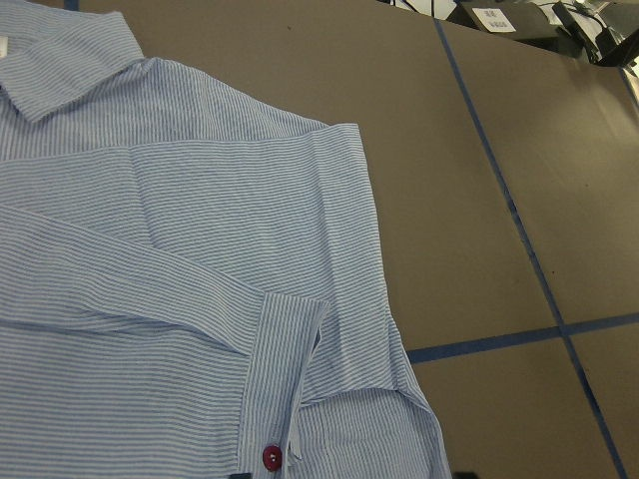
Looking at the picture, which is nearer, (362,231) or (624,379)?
(362,231)

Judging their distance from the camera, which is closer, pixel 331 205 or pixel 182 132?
pixel 182 132

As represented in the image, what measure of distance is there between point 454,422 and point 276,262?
0.544 feet

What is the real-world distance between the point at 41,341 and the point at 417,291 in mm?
249

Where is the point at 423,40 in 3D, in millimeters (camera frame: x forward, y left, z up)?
(508, -114, 221)

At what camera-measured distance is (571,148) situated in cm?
53.8

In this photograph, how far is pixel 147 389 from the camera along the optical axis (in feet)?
0.818

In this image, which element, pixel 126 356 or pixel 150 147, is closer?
pixel 126 356

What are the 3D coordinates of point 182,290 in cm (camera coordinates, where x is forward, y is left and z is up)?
(27.4, 8.1, -2.9)

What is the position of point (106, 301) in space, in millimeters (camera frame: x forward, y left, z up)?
(253, 117, -33)

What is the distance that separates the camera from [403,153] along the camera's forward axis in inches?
16.45

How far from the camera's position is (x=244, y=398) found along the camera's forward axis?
0.266 meters

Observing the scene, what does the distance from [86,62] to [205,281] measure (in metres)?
0.182

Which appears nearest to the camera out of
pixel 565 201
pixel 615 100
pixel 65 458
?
pixel 65 458

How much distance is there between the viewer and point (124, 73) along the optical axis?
33.4cm

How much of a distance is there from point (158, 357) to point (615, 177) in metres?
0.548

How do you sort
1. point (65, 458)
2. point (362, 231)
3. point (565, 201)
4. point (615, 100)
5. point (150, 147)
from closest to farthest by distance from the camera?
point (65, 458)
point (150, 147)
point (362, 231)
point (565, 201)
point (615, 100)

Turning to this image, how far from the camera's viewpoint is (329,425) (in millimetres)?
276

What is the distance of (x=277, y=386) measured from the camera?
275 millimetres

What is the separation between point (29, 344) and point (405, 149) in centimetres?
32.3

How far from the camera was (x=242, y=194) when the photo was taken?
12.96 inches

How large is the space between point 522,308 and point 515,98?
267 millimetres

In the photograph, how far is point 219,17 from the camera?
39.8cm
